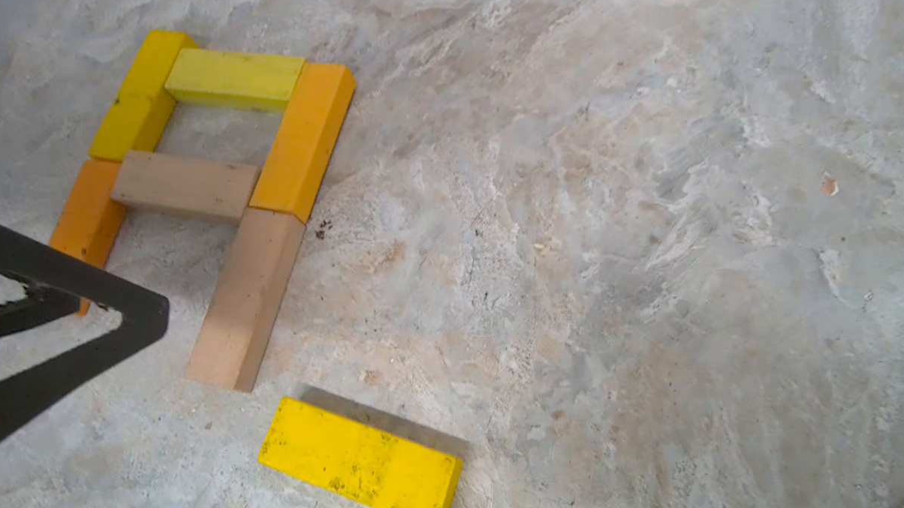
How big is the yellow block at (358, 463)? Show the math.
Actual size ≈ 9.3 cm
Opposite edges: (270, 431), (452, 498)
Size in the image = √((452 - 270)² + (498 - 431)²) = 194 px
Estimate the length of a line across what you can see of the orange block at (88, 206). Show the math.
Actual size ≈ 3.6 cm
Opposite edges: (68, 197), (122, 221)
Size in the image = √((122 - 68)² + (221 - 197)²) = 59 px
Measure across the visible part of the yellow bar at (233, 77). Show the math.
Actual size ≈ 3.4 cm
Opposite edges: (231, 107), (235, 53)
Size in the image = √((235 - 231)² + (107 - 53)²) = 54 px
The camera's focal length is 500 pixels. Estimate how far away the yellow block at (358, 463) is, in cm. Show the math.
Distance from the camera = focal length × actual size / size in the image = 500 × 9.3 / 194 = 24.0 cm
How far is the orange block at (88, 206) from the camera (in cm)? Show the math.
Distance from the camera = focal length × actual size / size in the image = 500 × 3.6 / 59 = 30.5 cm
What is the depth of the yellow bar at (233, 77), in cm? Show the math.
Distance from the camera = focal length × actual size / size in the image = 500 × 3.4 / 54 = 31.5 cm
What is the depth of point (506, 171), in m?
0.28
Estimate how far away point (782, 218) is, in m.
0.25
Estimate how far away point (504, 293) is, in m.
0.26
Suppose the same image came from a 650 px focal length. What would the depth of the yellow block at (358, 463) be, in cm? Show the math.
Distance from the camera = focal length × actual size / size in the image = 650 × 9.3 / 194 = 31.2 cm
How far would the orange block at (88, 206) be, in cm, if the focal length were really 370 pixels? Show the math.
Distance from the camera = focal length × actual size / size in the image = 370 × 3.6 / 59 = 22.6 cm
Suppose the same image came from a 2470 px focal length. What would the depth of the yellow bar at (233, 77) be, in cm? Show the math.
Distance from the camera = focal length × actual size / size in the image = 2470 × 3.4 / 54 = 155.5 cm
